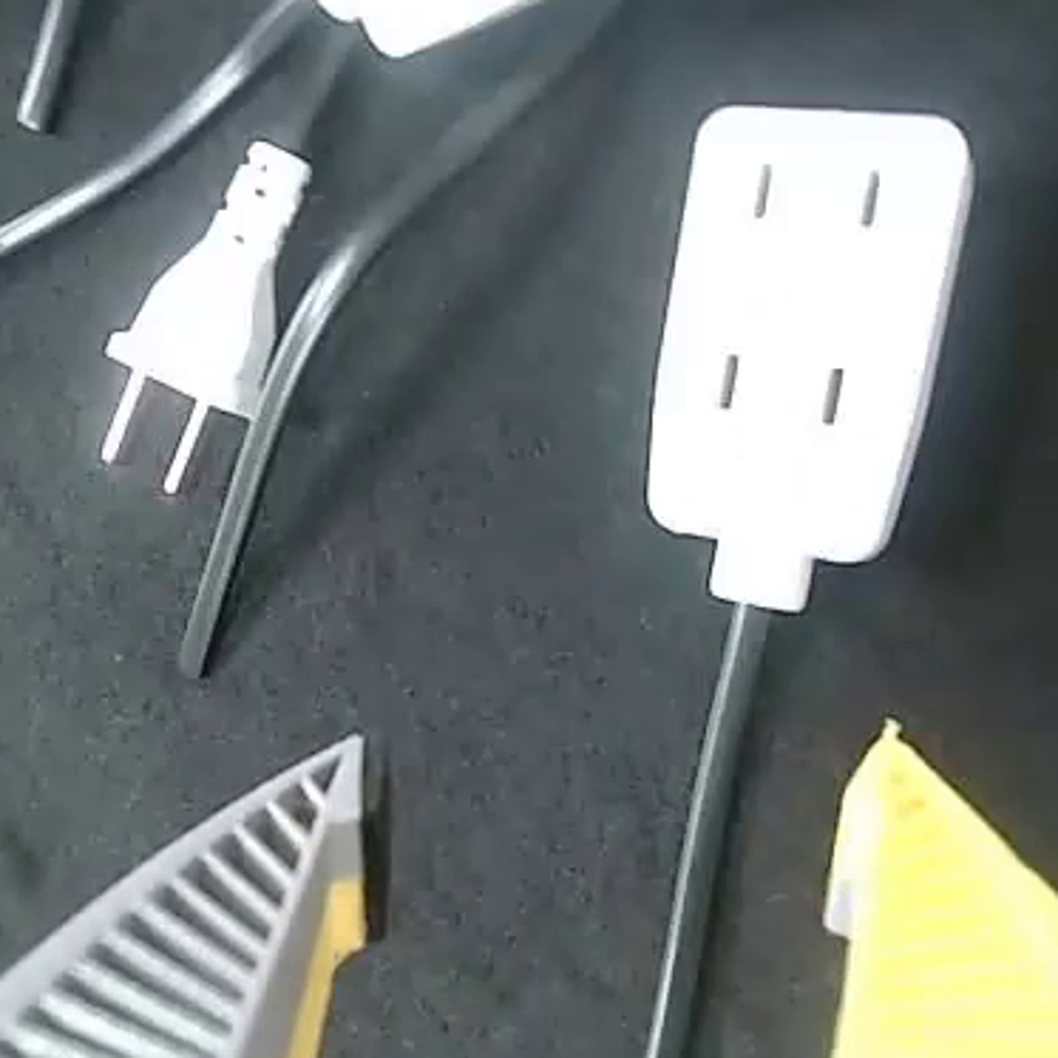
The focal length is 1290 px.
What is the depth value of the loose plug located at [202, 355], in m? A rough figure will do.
It's 0.19 m away.
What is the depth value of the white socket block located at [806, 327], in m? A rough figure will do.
It's 0.15 m away.
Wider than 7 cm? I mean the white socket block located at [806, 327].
nope
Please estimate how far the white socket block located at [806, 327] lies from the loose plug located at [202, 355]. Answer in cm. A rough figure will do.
Best guess: 9 cm.
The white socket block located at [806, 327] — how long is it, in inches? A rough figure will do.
Somewhere around 2 in.
